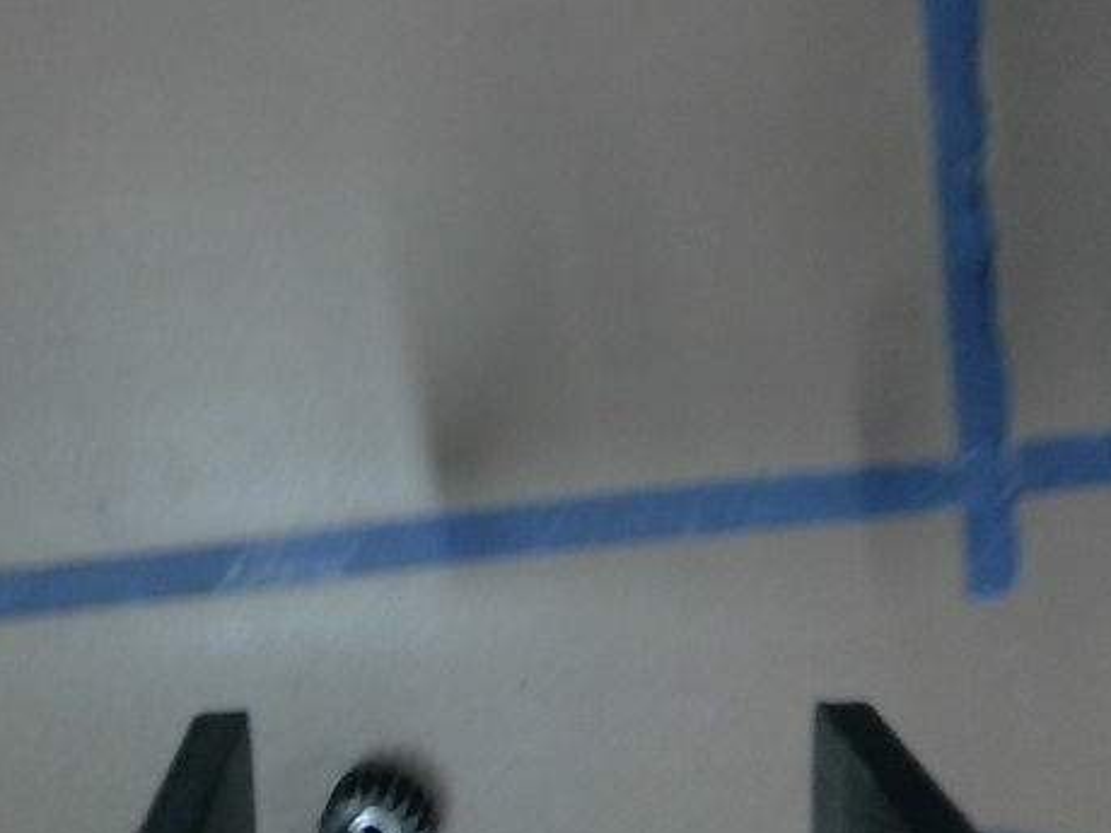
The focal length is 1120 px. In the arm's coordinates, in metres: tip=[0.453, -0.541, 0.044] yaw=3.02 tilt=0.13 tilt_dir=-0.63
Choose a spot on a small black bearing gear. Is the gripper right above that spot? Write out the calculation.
Small black bearing gear: pixel (377, 826)
Spot straight below the gripper: (540, 636)
Error right in the picture: about -0.032 m
Error up in the picture: about -0.038 m
Picture right, in the arm's axes = (cos(yaw), sin(yaw)) = (cos(3.02), sin(3.02)) = (-0.993, 0.121)
Picture up, in the arm's axes = (-sin(yaw), cos(yaw)) = (-0.121, -0.993)
Move = error right * picture right + error up * picture up = -0.032 * (-0.993, 0.121) + (-0.038) * (-0.121, -0.993) = (0.036, 0.034) m
Target = tip + move = (0.453, -0.541) + (0.036, 0.034) = (0.489, -0.507) m
Distance to move = sqrt(0.036^2 + 0.034^2) = 0.050 m
Lined up (within 0.02 m)? 0.050 >= 0.02, so no
